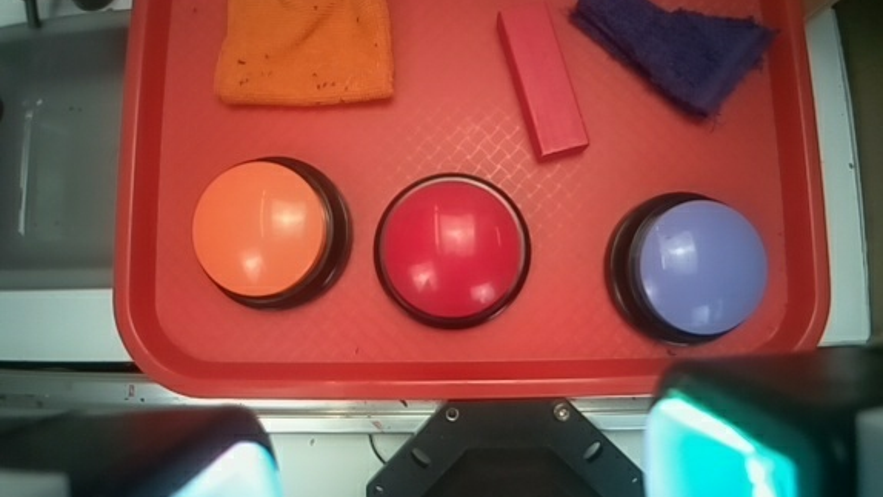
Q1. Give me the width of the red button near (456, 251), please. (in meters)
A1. around 0.080 m

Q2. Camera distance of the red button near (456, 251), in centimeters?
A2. around 26.3 cm

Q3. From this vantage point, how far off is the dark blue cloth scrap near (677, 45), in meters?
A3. around 0.291 m

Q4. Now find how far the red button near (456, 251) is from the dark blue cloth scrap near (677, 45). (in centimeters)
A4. around 17.9 cm

